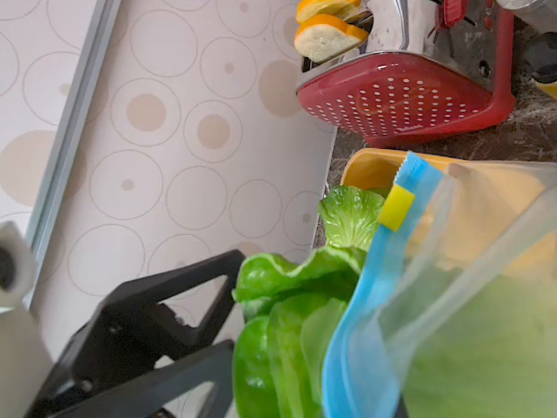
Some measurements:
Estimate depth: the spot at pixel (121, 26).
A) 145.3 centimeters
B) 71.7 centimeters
B

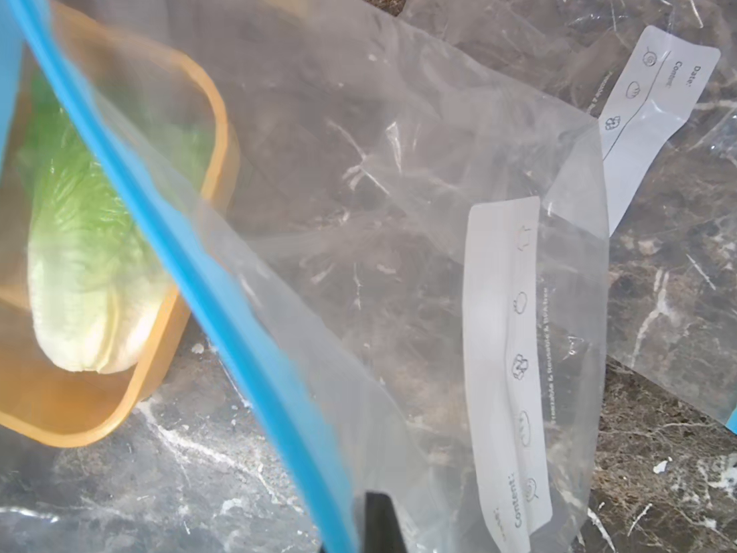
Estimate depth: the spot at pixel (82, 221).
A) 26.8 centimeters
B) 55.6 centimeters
A

